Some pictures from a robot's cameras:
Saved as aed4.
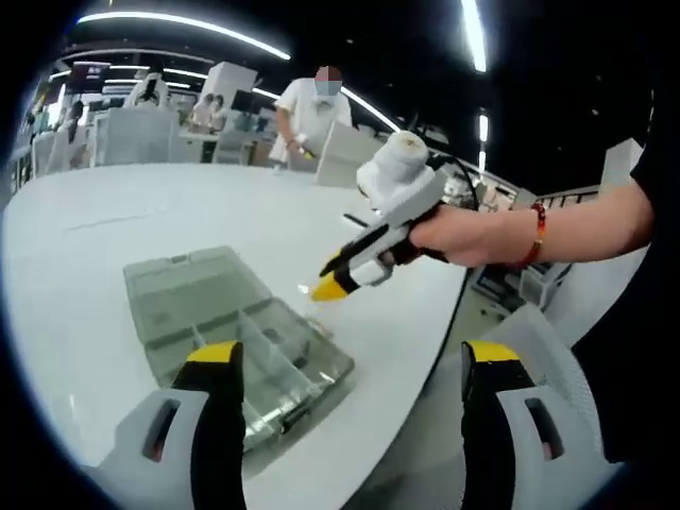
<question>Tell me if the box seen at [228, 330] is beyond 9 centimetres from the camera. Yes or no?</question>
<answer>Yes</answer>
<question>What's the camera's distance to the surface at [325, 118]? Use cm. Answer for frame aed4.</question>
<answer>143.9 centimetres</answer>
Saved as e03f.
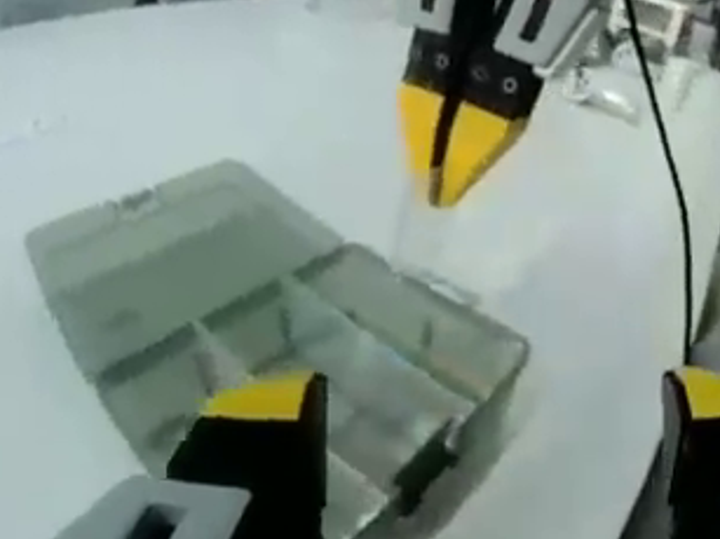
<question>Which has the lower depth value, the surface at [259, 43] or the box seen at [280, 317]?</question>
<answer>The box seen at [280, 317]</answer>
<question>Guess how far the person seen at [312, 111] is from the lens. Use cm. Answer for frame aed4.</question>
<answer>136.2 centimetres</answer>
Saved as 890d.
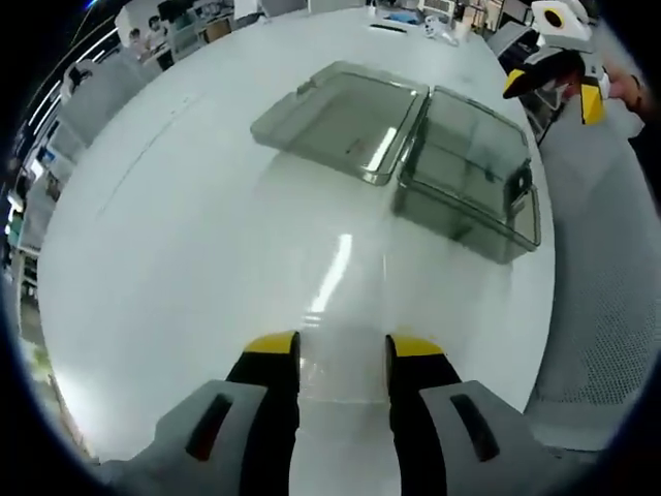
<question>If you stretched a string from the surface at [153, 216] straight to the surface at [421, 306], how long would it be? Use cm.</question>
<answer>27.5 centimetres</answer>
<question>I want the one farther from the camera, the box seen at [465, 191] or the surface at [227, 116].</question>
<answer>The surface at [227, 116]</answer>
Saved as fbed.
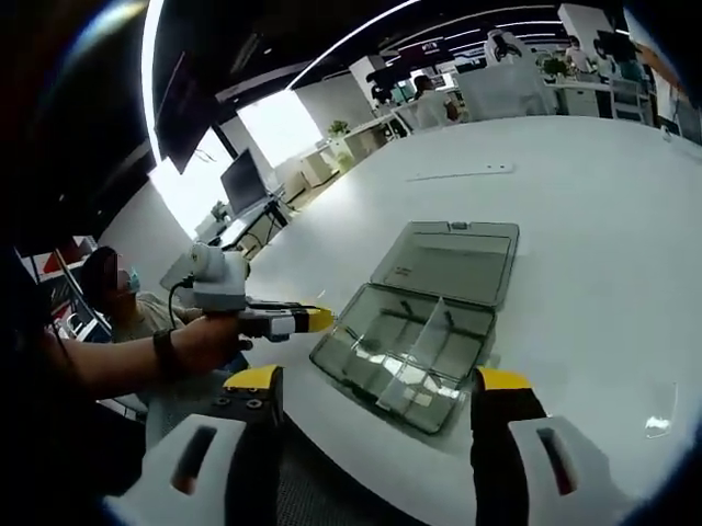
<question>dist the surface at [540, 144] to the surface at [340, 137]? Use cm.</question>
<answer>399.2 centimetres</answer>
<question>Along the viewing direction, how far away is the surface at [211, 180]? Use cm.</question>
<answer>320.6 centimetres</answer>
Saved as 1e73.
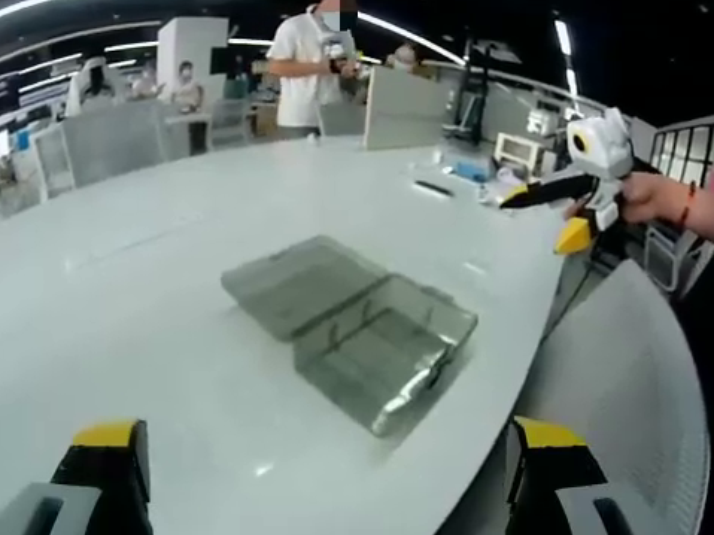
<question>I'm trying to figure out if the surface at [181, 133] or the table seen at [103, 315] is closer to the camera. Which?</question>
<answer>The table seen at [103, 315]</answer>
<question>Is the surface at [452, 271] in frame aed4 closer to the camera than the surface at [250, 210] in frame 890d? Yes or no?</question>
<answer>No</answer>
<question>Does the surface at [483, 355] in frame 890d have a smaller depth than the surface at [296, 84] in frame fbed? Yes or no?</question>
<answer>Yes</answer>
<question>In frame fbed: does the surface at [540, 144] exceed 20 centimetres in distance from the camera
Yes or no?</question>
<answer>Yes</answer>
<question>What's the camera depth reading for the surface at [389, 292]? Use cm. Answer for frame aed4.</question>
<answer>43.0 centimetres</answer>
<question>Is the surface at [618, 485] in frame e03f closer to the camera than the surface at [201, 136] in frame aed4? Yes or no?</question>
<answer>Yes</answer>
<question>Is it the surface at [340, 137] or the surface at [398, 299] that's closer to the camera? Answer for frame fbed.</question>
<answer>The surface at [398, 299]</answer>
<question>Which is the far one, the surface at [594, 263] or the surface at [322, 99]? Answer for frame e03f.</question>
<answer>The surface at [322, 99]</answer>
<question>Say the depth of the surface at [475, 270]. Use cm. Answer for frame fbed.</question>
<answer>23.4 centimetres</answer>
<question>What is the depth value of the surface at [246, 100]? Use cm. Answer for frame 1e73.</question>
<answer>282.7 centimetres</answer>
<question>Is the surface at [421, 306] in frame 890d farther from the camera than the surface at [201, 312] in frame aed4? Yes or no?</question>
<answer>No</answer>
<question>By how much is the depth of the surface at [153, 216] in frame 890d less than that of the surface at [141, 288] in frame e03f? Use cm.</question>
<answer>7.5 centimetres</answer>
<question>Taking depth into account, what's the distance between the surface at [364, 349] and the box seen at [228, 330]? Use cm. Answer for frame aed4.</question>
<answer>17.2 centimetres</answer>
